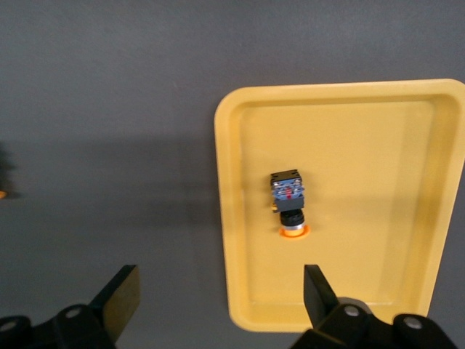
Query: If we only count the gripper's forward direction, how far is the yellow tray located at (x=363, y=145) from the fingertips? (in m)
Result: 0.169 m.
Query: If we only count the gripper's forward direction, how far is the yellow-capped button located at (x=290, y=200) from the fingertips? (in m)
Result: 0.157 m.
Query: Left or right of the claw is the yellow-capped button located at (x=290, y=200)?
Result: Right.
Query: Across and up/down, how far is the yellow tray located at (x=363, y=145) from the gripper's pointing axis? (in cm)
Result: Right 16.2 cm, up 7.5 cm.
